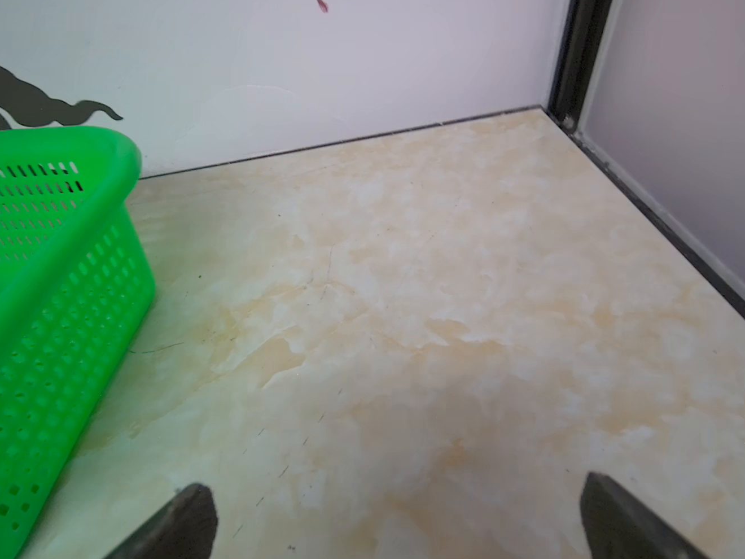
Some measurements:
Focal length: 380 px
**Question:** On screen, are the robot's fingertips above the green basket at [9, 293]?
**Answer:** Nope.

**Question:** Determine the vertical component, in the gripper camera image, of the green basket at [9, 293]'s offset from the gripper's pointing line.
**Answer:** 15 millimetres up.

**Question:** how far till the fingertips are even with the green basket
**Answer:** 77 millimetres.

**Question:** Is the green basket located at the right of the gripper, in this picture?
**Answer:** Nope.

